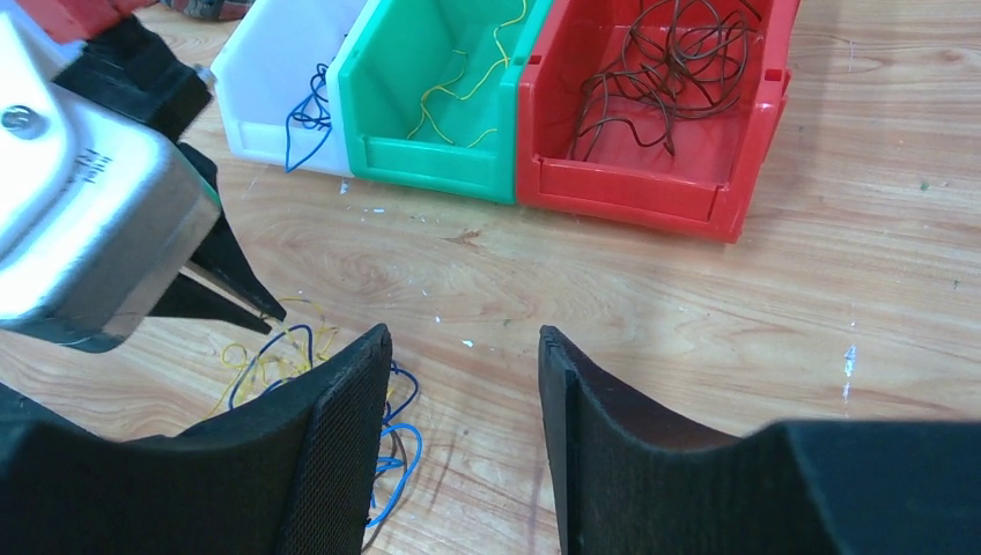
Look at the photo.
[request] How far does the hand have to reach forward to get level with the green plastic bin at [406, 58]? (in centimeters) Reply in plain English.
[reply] The approach-axis offset between the TCP and the green plastic bin at [406, 58] is 25.8 centimetres.
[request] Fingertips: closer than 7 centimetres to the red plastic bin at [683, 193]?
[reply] No
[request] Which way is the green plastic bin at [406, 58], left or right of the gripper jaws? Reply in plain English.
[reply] Compared with the jaws, the green plastic bin at [406, 58] is off to the left.
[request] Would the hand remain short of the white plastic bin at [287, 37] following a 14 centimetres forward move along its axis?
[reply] Yes
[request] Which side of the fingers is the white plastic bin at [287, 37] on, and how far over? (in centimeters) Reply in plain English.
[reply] The horizontal offset in the image from the tool tip to the white plastic bin at [287, 37] is 15.4 centimetres to the left.
